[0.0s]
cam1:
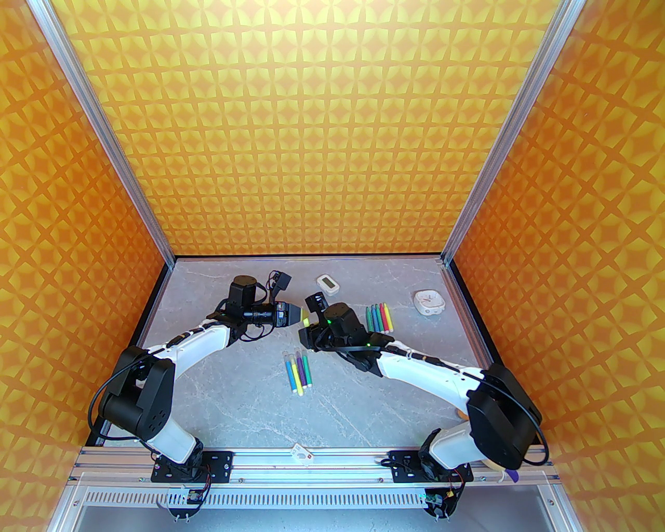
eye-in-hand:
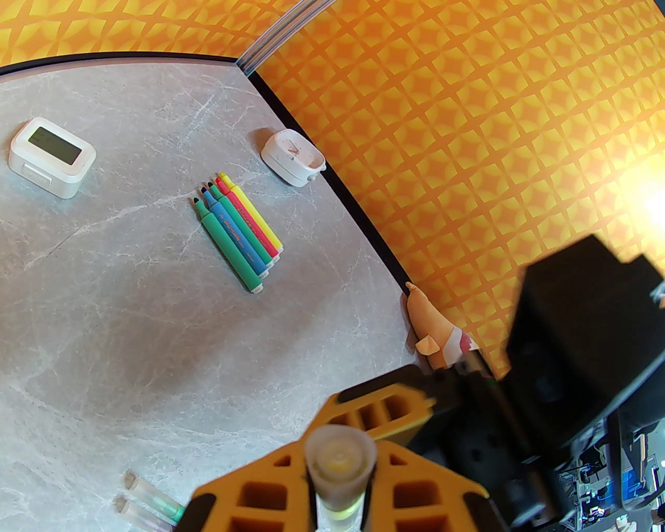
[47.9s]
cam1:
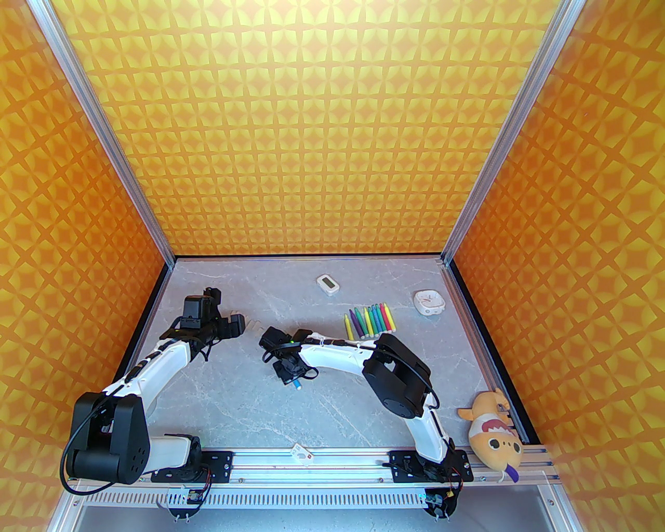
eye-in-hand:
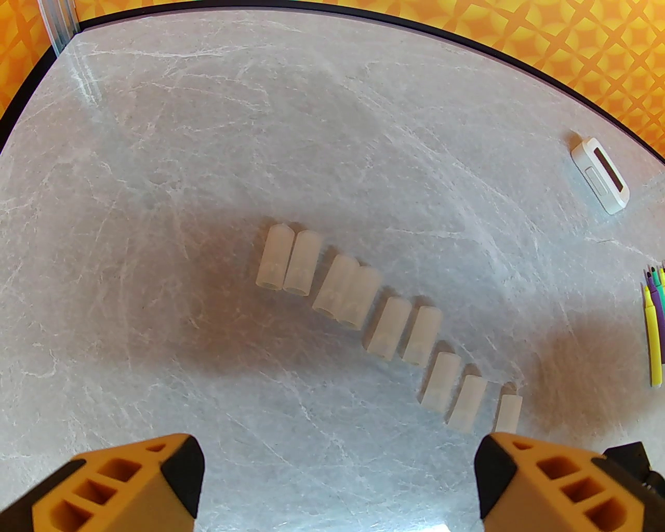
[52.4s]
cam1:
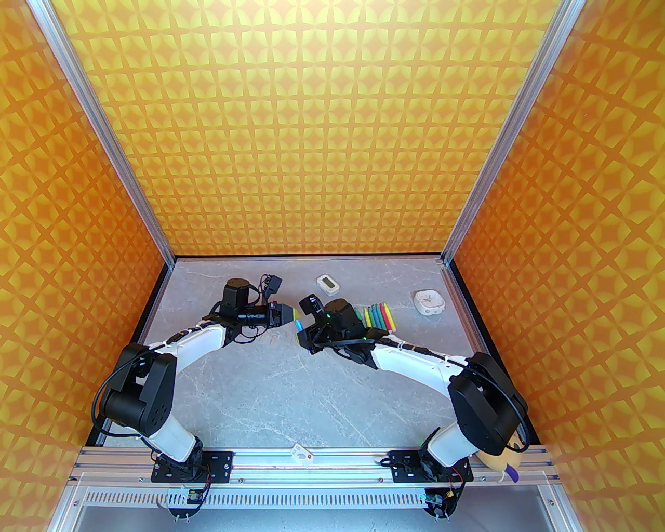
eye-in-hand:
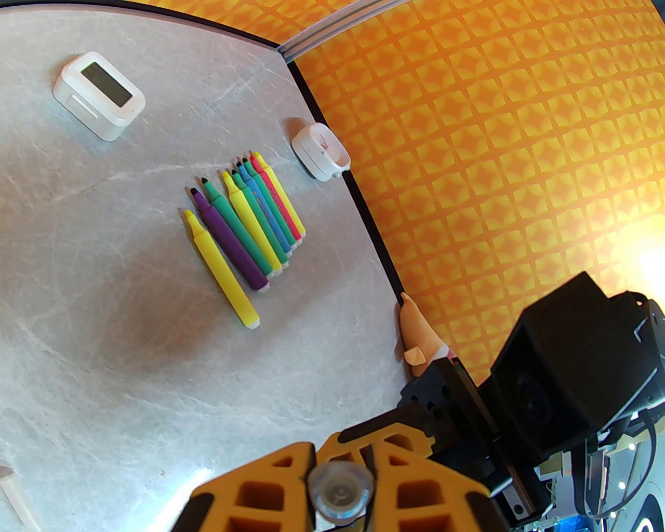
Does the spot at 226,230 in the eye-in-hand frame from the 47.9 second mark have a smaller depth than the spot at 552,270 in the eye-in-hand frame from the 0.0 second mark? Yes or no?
no
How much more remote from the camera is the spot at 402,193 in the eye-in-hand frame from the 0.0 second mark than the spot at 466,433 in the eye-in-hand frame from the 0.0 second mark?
0.538 m
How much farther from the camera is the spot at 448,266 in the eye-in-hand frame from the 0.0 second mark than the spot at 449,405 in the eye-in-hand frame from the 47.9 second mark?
0.497 m
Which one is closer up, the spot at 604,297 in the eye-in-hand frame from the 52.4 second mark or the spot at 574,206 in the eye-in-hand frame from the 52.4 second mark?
the spot at 604,297 in the eye-in-hand frame from the 52.4 second mark
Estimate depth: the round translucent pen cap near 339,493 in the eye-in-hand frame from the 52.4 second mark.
0.068 m
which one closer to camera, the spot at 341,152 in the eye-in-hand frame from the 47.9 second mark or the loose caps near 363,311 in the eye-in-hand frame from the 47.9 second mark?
the loose caps near 363,311 in the eye-in-hand frame from the 47.9 second mark
